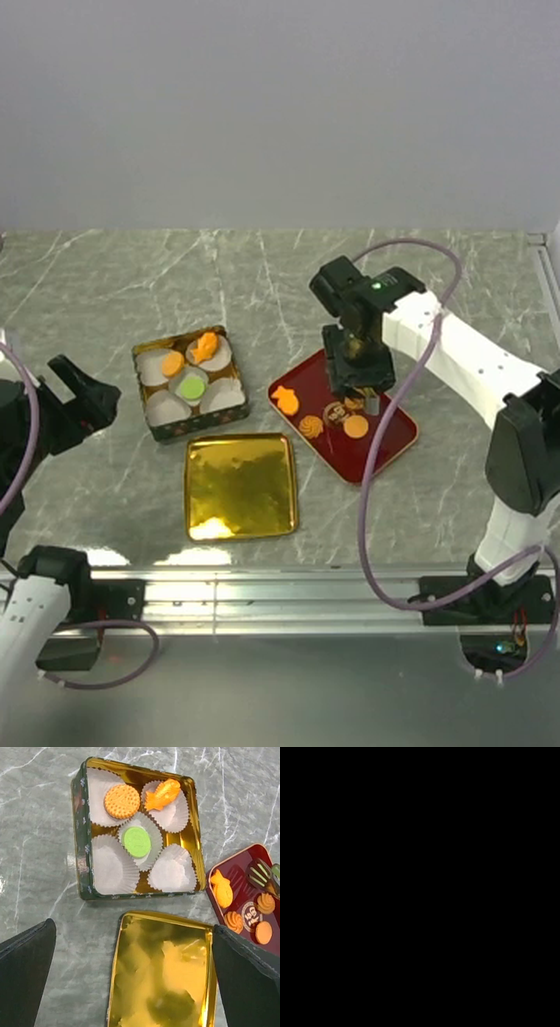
**Question:** whether the round orange cookie @ (121, 801) is farther from the viewer than the surface at (9, 926)
(Y/N)
**Answer:** Y

**Question:** whether the surface at (177, 877) is farther from the viewer than the gold tin @ (79, 855)
(Y/N)
**Answer:** Y

**Question:** Find the depth of the surface at (49, 832). Give it in inches.
**Answer:** 14.6

**Question:** What's the distance from my viewpoint to the surface at (154, 973) (inches)?
**Answer:** 16.3

**Question:** What is the depth value of the surface at (100, 792) (inches)?
**Answer:** 15.8

**Question:** Need depth of the surface at (72, 1026) from the camera. Give it in inches.
**Answer:** 13.8

